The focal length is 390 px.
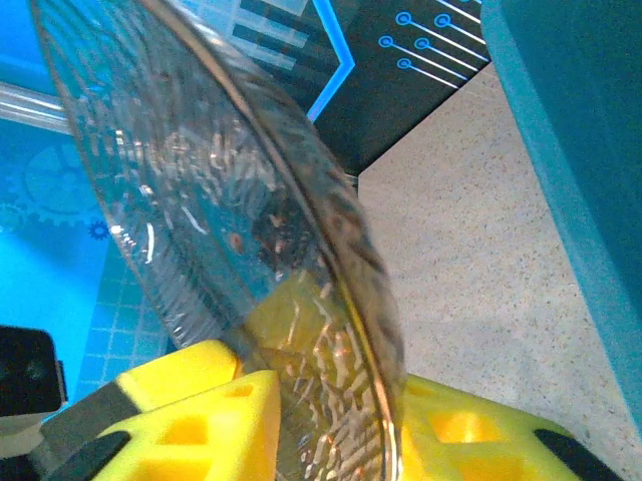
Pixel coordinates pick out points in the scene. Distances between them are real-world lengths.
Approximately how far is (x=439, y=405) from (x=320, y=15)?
47.0 centimetres

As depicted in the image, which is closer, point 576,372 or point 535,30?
point 535,30

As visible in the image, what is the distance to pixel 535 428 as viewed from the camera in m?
0.063

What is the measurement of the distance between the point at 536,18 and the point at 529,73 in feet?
0.160

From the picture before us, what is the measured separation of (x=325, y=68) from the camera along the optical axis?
518 millimetres

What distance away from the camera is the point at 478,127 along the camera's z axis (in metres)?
0.472

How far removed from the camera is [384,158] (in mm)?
680

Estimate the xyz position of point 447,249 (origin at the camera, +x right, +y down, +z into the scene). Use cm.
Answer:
(15.6, 0.6, 48.7)

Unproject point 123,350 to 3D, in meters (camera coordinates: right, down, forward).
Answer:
(-0.301, 0.160, 0.590)

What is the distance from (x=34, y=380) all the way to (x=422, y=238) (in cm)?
45.5

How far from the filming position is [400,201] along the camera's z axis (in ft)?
1.992

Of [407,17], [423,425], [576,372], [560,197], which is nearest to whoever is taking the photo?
[423,425]

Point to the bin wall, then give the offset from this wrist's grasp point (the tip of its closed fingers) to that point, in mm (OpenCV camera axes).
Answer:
(572, 120), offset (107, -88, 76)

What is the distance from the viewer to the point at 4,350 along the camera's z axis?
0.558 feet

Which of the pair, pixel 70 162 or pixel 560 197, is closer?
pixel 560 197

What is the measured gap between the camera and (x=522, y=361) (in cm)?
36.1

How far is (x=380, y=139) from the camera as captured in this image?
0.661 meters

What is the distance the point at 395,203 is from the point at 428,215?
0.313ft
